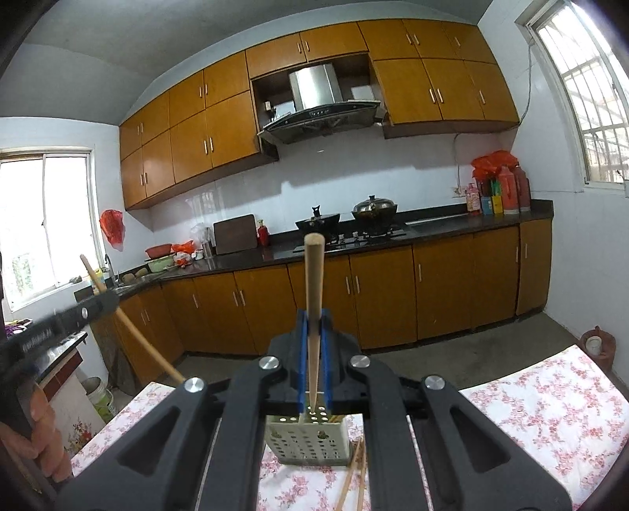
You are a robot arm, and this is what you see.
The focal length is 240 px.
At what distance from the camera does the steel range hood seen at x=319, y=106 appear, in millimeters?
Close to 1286 millimeters.
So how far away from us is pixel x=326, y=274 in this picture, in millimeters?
It's roughly 1417 millimeters from the lens.
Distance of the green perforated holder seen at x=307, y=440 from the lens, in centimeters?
Approximately 27.1 centimeters.
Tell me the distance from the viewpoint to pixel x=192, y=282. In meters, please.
Approximately 1.596 meters.
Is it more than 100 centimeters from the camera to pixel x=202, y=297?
Yes
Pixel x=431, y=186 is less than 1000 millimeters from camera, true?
No
